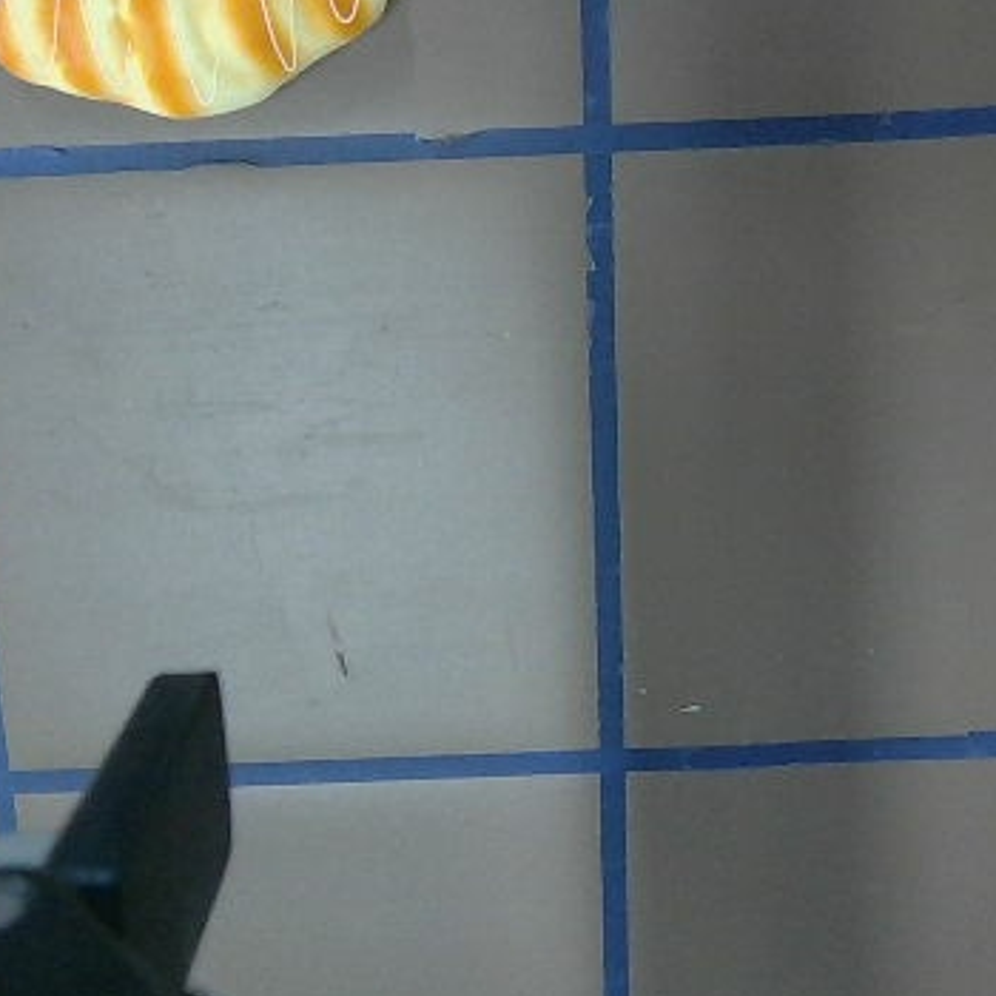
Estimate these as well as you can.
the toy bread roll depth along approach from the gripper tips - 11 inches
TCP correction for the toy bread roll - 5 inches left, 4 inches up
